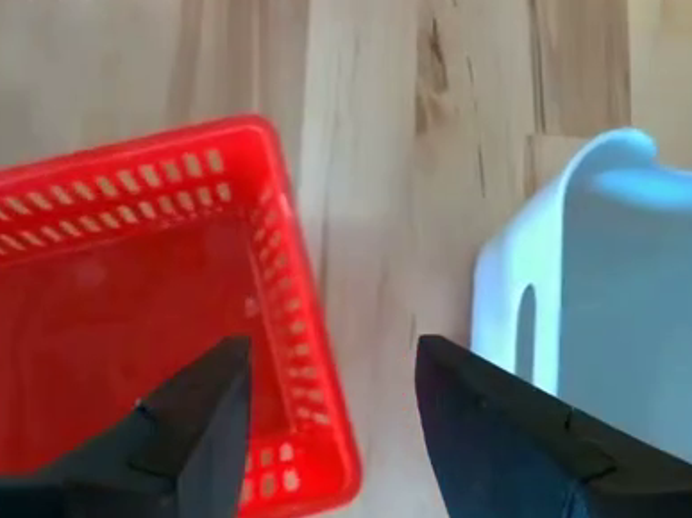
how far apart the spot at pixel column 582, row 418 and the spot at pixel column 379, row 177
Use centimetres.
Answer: My estimate is 16.0 centimetres.
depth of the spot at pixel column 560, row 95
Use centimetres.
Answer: 23.9 centimetres or so.
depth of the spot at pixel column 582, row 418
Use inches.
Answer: Estimated at 3.0 inches.
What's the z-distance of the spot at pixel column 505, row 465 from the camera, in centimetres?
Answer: The camera is 7.5 centimetres from the spot at pixel column 505, row 465.
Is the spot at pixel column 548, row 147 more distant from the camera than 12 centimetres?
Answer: Yes
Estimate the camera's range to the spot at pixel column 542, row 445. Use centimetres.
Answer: Its depth is about 6.8 centimetres.
